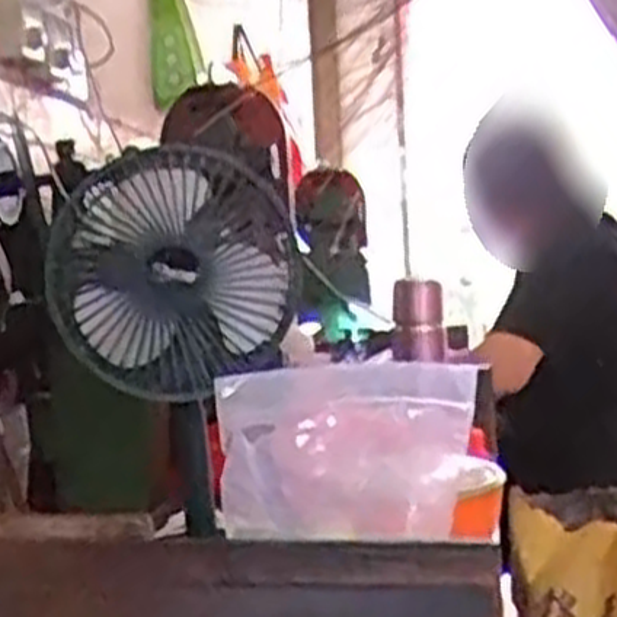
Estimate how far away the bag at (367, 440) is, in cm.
64.3
